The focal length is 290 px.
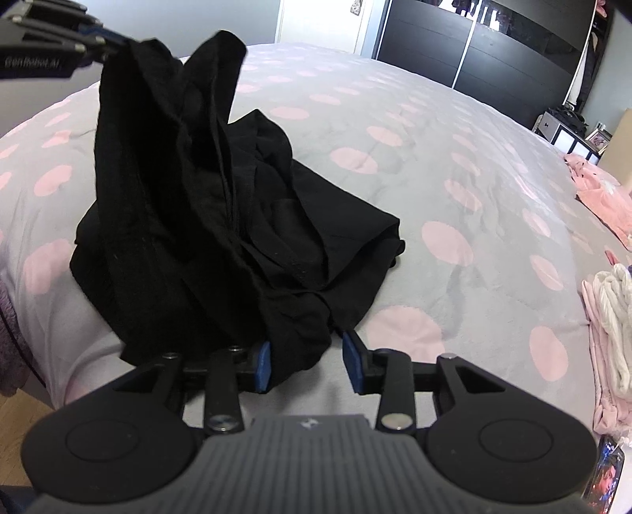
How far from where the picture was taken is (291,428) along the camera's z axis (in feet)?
0.18

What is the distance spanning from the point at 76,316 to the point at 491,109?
1667mm

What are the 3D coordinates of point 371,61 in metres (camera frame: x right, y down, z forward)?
(0.295, -1.007, 1.185)

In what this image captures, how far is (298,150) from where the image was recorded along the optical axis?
39.6 cm

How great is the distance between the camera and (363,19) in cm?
176.8

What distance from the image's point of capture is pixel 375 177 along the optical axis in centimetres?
38.6

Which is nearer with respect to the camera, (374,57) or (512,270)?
(512,270)

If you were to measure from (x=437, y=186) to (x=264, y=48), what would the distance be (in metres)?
1.16

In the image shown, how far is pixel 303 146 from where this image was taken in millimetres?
408

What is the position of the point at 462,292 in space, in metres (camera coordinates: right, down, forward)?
(0.155, 0.026, 0.276)

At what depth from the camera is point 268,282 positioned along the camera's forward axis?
176mm

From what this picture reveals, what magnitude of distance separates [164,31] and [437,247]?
2.06m

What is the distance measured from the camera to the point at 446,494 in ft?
0.11

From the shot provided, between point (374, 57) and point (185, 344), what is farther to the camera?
point (374, 57)

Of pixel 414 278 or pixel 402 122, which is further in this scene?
pixel 402 122

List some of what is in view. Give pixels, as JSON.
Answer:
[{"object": "black garment", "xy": [205, 206]}]

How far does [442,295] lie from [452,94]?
1.27 meters

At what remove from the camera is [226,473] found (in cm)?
4.1
